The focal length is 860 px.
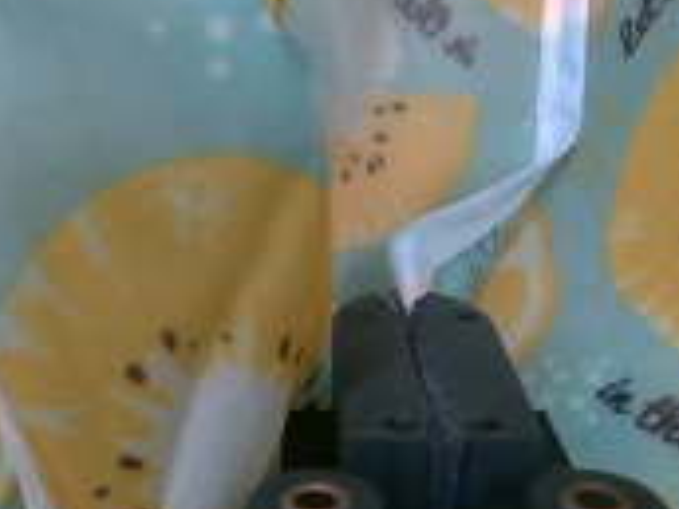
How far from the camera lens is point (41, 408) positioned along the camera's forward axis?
3.01 inches

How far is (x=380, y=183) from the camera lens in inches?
5.73

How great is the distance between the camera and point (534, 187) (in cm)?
15.2

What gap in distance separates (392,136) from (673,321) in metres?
0.06

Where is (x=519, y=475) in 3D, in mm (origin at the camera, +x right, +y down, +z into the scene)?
(17, 21, 78)

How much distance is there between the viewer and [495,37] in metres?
0.16

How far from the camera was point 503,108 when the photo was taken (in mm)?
157

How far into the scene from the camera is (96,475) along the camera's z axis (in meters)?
0.08

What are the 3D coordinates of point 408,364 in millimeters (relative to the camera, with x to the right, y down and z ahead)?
(7, 12, 92)

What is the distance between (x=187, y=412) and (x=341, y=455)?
1.6 cm

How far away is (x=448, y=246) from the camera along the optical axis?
0.13 meters

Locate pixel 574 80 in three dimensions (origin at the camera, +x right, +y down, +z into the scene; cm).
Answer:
(4.2, -3.1, 15.8)

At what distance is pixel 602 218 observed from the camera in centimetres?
14.7

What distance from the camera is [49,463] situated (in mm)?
78
